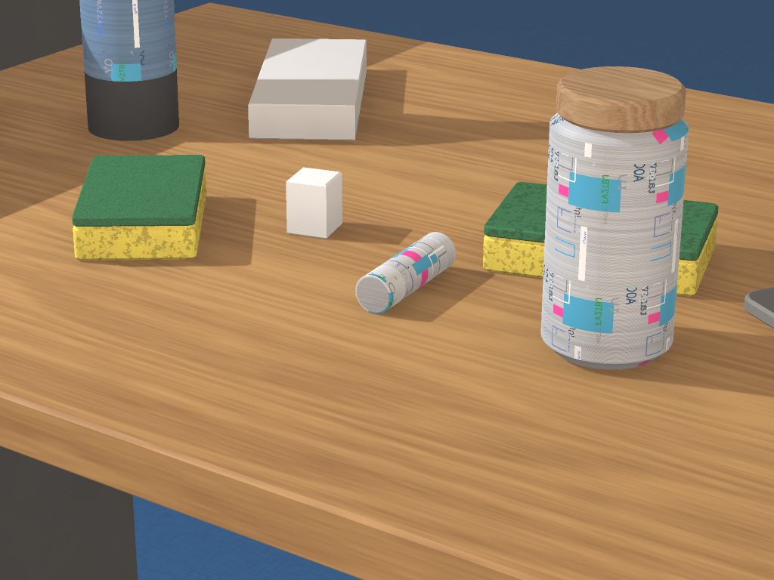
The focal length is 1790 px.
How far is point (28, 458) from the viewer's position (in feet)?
5.334

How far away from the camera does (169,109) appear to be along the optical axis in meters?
1.165

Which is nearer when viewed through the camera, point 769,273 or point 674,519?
point 674,519

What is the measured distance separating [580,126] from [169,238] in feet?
0.863

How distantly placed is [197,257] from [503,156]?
0.804ft

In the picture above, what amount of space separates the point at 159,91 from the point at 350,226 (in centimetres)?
20.5

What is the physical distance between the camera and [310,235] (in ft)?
3.289

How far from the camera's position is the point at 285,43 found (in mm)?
1286

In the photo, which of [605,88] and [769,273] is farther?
[769,273]

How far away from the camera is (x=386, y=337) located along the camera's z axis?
0.881 meters

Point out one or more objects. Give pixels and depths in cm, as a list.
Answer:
- block [314, 202]: 99.4 cm
- battery [405, 273]: 91.2 cm

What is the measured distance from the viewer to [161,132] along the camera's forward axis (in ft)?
3.818

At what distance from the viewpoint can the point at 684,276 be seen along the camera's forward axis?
0.923 meters

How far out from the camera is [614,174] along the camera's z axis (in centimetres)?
80.3

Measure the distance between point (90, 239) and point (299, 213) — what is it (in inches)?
4.64

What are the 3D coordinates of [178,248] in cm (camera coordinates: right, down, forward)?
(-11.3, -2.3, 96.7)

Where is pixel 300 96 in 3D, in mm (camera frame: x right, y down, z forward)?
(-57, -127, 1168)

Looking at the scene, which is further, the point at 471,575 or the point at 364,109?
the point at 364,109
